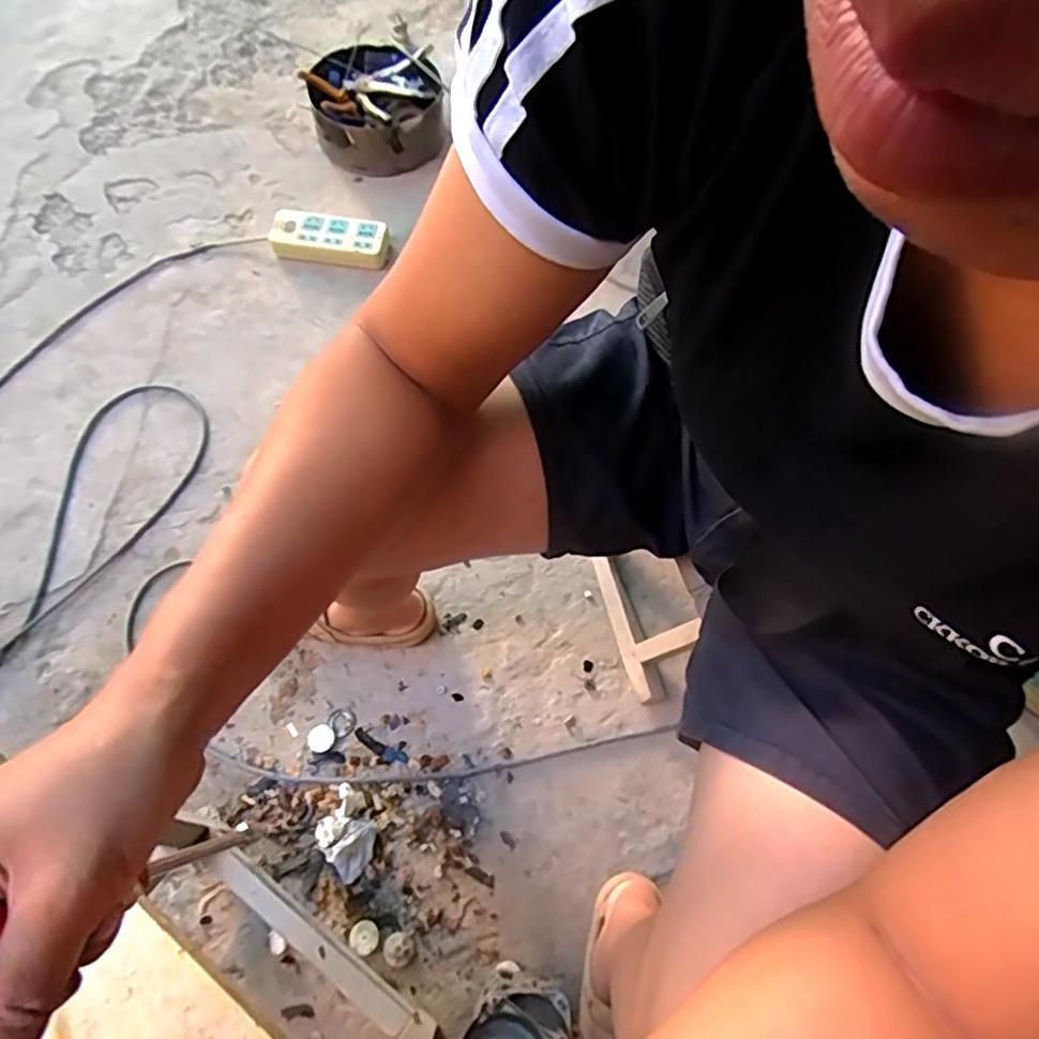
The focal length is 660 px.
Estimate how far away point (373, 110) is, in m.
1.181
